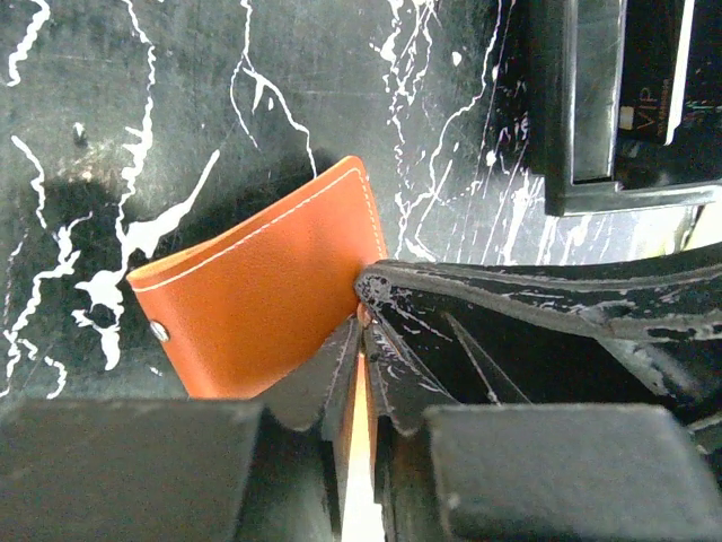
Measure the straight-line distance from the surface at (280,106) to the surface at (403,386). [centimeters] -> 8.9 cm
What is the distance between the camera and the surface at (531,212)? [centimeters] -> 23.8 cm
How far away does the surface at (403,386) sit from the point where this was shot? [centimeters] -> 8.9 cm
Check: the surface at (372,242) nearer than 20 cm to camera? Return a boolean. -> true
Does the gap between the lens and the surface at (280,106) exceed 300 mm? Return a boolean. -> false
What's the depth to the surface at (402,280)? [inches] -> 5.1 in
